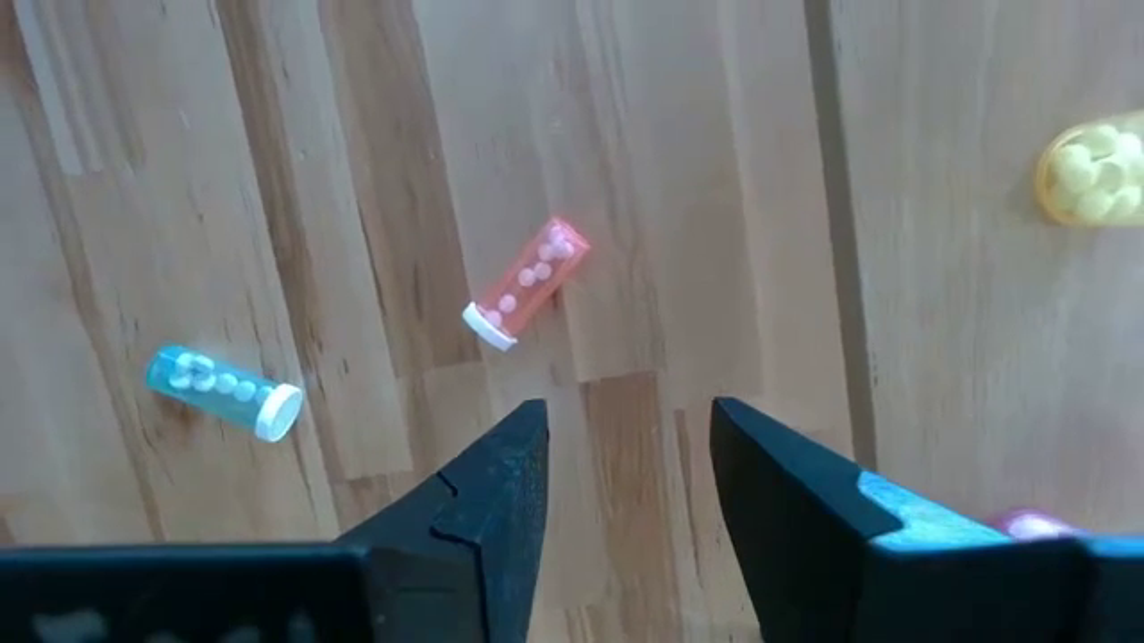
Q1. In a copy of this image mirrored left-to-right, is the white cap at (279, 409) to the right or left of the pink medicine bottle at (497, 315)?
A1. right

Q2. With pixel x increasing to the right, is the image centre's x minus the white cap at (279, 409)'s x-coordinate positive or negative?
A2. positive

